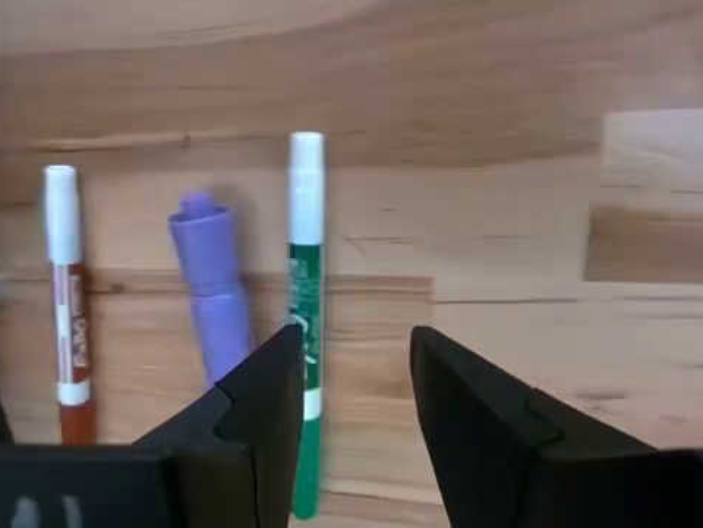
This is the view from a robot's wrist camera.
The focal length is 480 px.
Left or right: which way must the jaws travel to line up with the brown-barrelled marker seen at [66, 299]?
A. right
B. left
B
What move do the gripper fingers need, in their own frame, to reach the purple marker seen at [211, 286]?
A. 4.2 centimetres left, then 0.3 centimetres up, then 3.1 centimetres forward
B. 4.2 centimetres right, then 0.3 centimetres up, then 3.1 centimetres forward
A
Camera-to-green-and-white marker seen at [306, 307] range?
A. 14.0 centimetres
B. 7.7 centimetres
A
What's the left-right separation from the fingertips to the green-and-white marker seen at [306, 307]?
1.5 centimetres left
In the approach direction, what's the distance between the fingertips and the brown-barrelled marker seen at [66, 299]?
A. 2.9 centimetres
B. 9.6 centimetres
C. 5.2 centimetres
C
